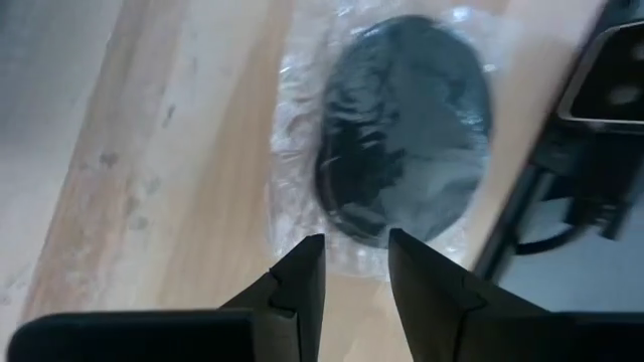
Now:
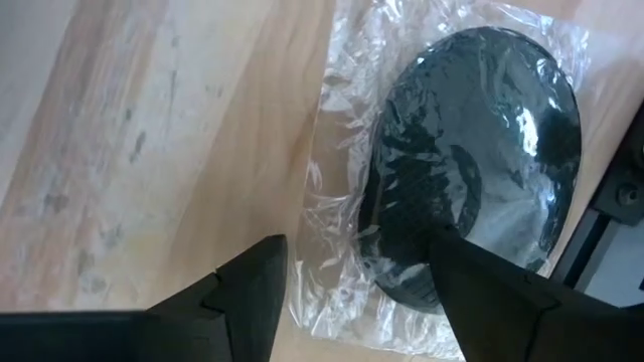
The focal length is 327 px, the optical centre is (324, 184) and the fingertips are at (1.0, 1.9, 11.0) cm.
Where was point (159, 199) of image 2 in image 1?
[186, 154]
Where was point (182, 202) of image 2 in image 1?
[203, 157]
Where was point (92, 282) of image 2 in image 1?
[138, 220]
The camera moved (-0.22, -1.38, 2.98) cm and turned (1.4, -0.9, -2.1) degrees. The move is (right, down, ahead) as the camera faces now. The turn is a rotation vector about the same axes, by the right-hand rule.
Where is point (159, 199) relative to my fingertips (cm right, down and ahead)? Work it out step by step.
Match in image 1: (186, 154)
Lens distortion: small
Corrected for the turn = (186, 154) rotated by (-1.4, 0.9, 2.1) degrees = (193, 157)
Disparity in y = 157 - 199 = -42 px
Pixels from centre = 157 - 184 = -27 px
Depth = (focal length · move down - pixels from centre · move ahead) / disparity = (327 · (-1.38) - (-27) · 2.98) / (-42) = (-451.26 - (-80.46)) / (-42) = -370.8 / (-42) = 8.8 cm
Right of the camera = (x - centre x) · depth / focal length = (159 - 324) · 8.8 / 327 = -4.4 cm
Down from the camera = (y - centre y) · depth / focal length = (199 - 184) · 8.8 / 327 = 0.4 cm
Offset = (right, down, depth) - fingertips = (-4.4, 0.4, 8.8) - (1.0, 1.9, 11.0) = (-5.4, -1.5, -2.2) cm
Between the fingers? no
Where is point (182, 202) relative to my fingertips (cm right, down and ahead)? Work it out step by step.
Match in image 1: (203, 157)
Lens distortion: small
Corrected for the turn = (203, 157) rotated by (-1.4, 0.9, 2.1) degrees = (210, 161)
Disparity in y = 161 - 202 = -41 px
Pixels from centre = 161 - 184 = -23 px
Depth = (focal length · move down - pixels from centre · move ahead) / disparity = (327 · (-1.38) - (-23) · 2.98) / (-41) = (-451.26 - (-68.54)) / (-41) = -382.72 / (-41) = 9.3 cm
Right of the camera = (x - centre x) · depth / focal length = (182 - 324) · 9.3 / 327 = -4.0 cm
Down from the camera = (y - centre y) · depth / focal length = (202 - 184) · 9.3 / 327 = 0.5 cm
Offset = (right, down, depth) - fingertips = (-4.0, 0.5, 9.3) - (1.0, 1.9, 11.0) = (-5.0, -1.4, -1.7) cm
Between the fingers? no
